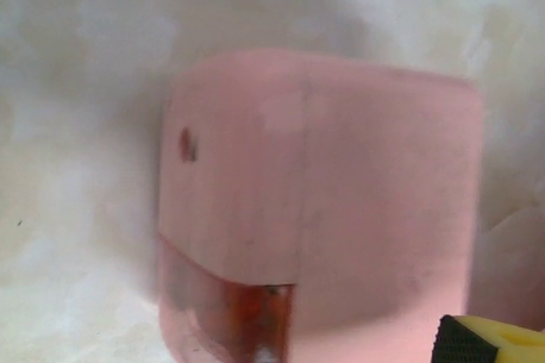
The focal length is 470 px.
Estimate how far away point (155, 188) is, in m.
0.136
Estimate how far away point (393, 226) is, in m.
0.105
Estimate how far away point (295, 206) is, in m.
0.094
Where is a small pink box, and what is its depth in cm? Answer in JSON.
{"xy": [320, 176], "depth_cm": 9.5}
